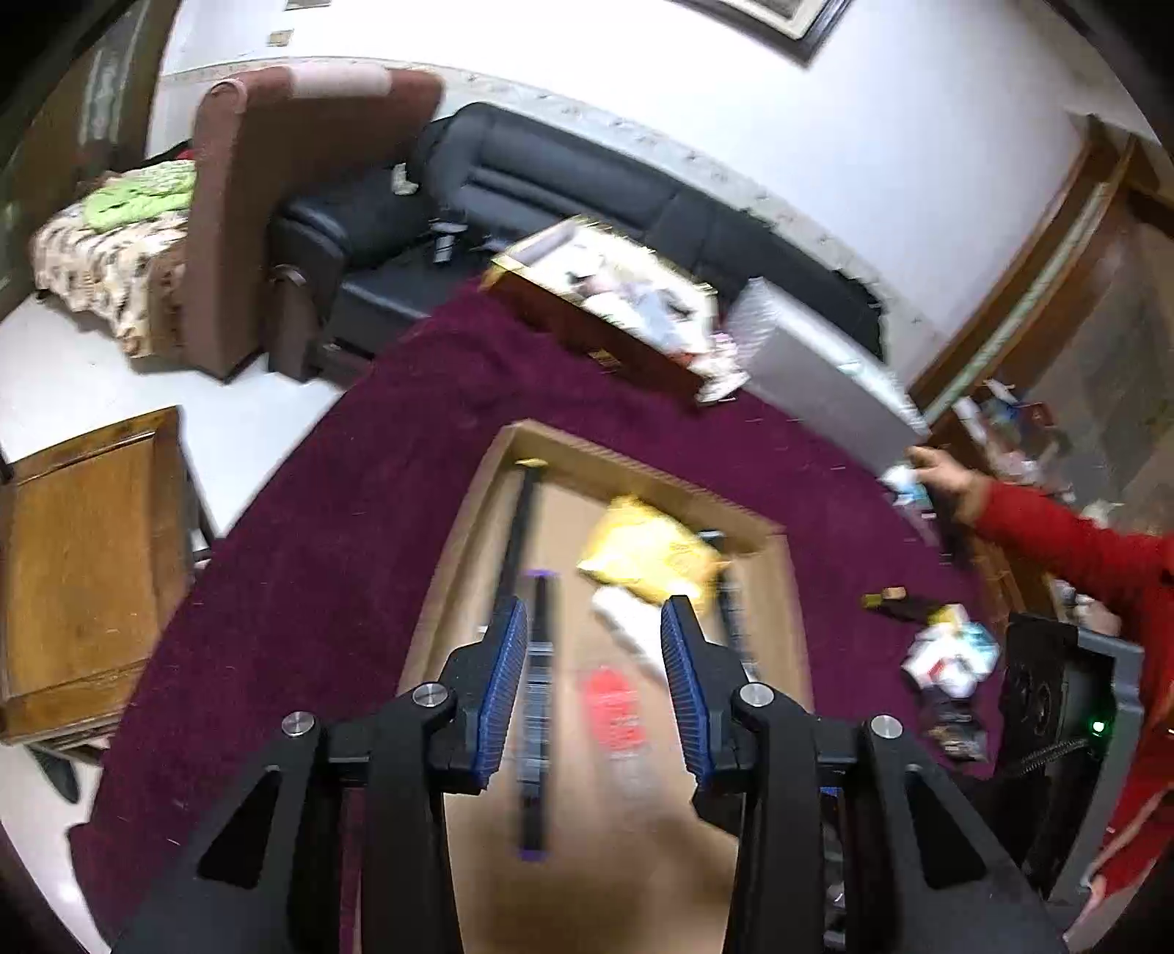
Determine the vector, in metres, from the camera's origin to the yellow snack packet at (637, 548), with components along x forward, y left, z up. [0.260, -0.028, -0.030]
